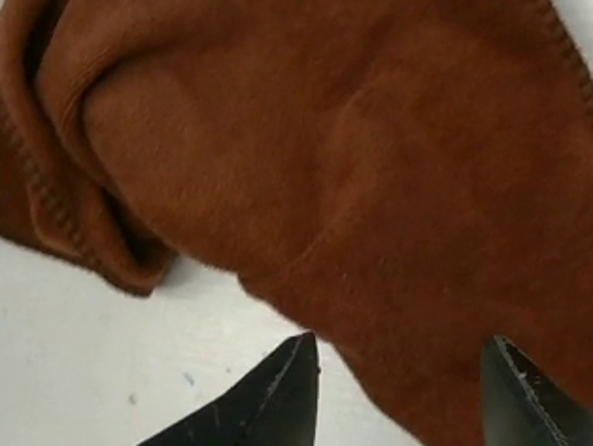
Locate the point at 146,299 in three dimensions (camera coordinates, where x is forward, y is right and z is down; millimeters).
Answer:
(305, -59, 31)

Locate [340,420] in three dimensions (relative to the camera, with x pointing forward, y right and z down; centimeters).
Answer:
(26.6, 1.6, 7.1)

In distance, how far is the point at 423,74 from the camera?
0.237 meters

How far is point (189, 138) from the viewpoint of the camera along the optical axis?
0.791 ft

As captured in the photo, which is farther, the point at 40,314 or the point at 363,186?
the point at 40,314

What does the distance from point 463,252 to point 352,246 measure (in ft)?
0.113

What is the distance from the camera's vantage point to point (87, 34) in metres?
0.246

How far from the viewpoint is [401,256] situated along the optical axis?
22.8cm

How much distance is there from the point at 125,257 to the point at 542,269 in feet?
0.467

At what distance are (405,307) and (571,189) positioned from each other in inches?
2.43

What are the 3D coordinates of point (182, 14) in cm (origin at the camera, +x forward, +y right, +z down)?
(24.9, -3.6, -6.7)

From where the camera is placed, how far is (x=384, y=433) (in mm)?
258

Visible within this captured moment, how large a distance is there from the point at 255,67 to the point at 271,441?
0.173 m

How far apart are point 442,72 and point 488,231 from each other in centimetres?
5.2

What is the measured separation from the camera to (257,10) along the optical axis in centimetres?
25.4

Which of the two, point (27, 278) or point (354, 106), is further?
point (27, 278)

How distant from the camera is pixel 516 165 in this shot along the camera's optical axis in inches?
8.78

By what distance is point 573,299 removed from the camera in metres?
0.213

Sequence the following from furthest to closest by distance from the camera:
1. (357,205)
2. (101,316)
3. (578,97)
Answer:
(101,316), (357,205), (578,97)

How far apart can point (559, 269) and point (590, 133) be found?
4.1 centimetres

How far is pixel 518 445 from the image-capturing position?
0.096 metres

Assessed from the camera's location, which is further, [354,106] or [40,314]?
[40,314]

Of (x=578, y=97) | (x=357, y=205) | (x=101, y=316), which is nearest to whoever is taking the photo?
(x=578, y=97)
